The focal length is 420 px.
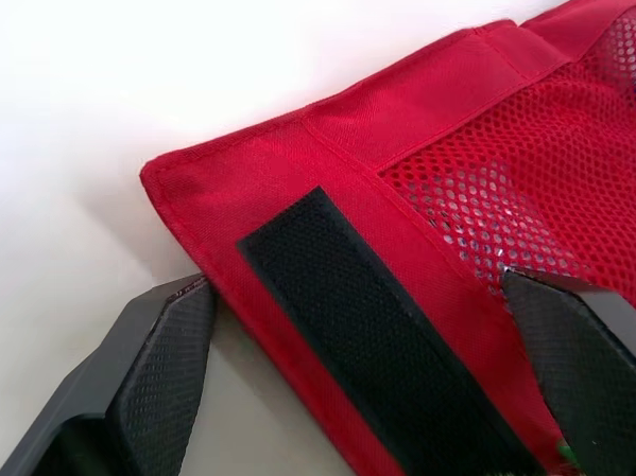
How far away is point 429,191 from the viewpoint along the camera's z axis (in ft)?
0.37

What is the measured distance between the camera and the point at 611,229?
0.12m

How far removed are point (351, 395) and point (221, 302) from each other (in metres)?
0.04

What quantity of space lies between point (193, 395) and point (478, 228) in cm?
8.2

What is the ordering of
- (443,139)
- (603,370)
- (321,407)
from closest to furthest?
1. (603,370)
2. (321,407)
3. (443,139)

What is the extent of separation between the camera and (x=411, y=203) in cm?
11.1

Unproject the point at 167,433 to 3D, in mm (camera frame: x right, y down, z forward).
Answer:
(-25, 33, 69)

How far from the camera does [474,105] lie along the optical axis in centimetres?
13.2

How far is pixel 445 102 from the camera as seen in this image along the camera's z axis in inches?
5.16

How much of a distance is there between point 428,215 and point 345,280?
1.31 inches

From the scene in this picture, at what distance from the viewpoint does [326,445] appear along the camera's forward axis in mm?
99

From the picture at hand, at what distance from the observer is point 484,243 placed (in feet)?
0.36

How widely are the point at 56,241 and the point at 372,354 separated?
0.250 ft

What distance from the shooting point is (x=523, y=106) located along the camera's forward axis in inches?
5.40

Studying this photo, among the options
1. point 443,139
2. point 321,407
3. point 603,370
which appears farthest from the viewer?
point 443,139

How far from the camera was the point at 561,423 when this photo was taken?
0.249 feet

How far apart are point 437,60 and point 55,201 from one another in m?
0.12

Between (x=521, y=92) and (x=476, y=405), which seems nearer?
(x=476, y=405)

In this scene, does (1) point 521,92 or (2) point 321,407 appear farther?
(1) point 521,92

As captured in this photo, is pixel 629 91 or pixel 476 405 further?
pixel 629 91

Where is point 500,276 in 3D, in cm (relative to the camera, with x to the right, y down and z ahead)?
(4.8, 1.0, 10.7)

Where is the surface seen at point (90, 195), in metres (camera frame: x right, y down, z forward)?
(-0.055, -0.010, 0.101)

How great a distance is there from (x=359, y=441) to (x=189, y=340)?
0.138ft
